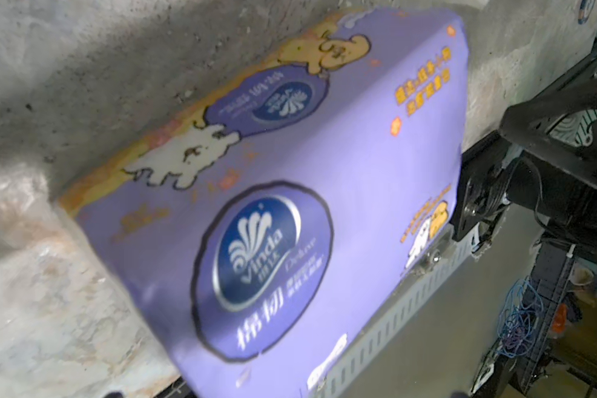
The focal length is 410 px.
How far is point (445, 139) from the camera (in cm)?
15.2
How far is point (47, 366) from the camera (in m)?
0.139
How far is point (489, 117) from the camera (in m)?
0.347
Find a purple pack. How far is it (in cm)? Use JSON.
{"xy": [259, 221], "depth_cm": 10.2}
